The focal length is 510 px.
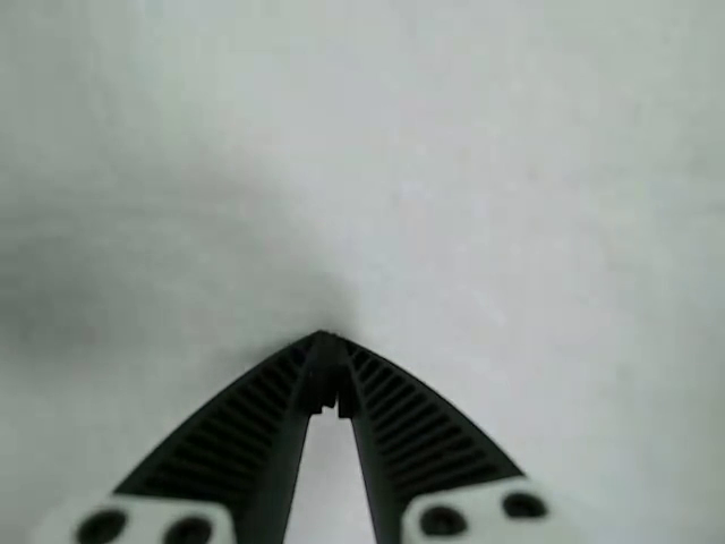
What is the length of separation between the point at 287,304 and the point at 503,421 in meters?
0.081

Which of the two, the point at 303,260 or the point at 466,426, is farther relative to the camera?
the point at 303,260

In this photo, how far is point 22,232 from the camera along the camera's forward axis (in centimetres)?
12.1

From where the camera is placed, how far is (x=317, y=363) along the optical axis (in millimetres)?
118

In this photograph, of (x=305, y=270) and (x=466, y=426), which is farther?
(x=305, y=270)

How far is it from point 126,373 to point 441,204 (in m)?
0.096

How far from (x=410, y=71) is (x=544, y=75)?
0.032 metres

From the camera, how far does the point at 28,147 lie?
0.113 meters

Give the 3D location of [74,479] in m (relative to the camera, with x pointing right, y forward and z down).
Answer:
(-0.086, 0.153, 0.062)

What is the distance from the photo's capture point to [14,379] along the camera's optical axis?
5.33 inches

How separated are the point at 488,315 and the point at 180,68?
10.0 cm

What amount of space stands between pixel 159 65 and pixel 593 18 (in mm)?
97

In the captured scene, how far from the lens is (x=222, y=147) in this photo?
11.7 centimetres

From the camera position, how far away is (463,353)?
15.0 cm

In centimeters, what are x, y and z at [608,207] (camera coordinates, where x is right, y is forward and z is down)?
(6.6, 13.7, -1.7)

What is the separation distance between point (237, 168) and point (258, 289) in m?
0.032

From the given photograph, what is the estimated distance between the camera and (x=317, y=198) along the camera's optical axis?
0.125 metres

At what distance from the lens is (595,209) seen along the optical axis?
0.137 metres

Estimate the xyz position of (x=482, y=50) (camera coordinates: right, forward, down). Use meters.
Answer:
(0.027, 0.116, -0.050)

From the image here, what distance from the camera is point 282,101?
114 mm
